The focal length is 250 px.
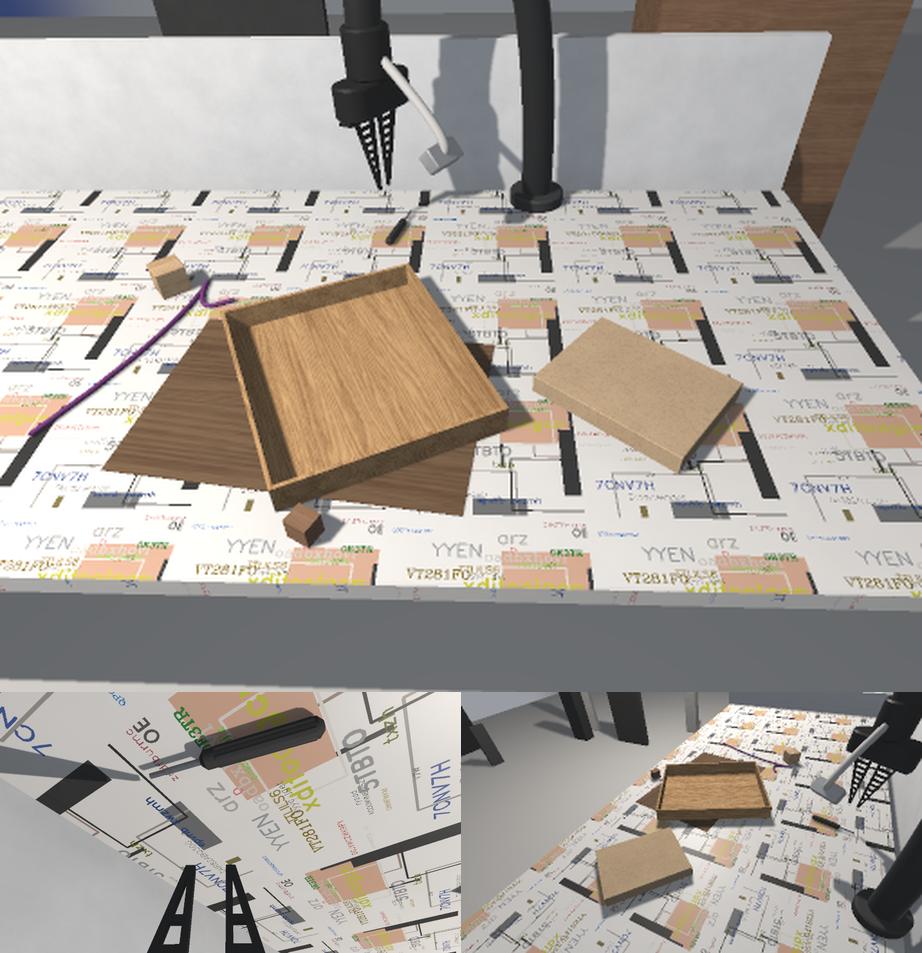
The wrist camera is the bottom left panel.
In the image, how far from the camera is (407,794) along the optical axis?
178 mm

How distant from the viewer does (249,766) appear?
0.519 ft

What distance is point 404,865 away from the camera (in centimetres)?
24.3

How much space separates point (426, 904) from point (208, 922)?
10.68 inches

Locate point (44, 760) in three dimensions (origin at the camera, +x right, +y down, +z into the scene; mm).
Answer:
(-111, -37, 151)

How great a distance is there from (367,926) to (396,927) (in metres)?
0.04

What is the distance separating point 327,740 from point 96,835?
18.1 cm

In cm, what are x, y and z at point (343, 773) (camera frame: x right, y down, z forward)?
(7.4, -3.2, 16.4)

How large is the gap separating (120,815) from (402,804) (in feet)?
0.68

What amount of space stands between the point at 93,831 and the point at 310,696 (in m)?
0.18

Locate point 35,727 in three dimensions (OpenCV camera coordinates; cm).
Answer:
(-10.6, -5.1, 13.7)

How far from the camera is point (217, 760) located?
0.14 m

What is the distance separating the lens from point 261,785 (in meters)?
0.17

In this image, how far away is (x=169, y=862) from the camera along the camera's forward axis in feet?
0.75

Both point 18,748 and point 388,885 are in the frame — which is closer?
point 18,748

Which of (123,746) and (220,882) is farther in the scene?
(220,882)

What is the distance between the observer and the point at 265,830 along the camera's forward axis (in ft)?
0.66

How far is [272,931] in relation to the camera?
352 mm

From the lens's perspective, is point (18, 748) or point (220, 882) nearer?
point (18, 748)

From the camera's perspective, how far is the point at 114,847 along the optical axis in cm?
21.2

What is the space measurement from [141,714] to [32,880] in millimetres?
146
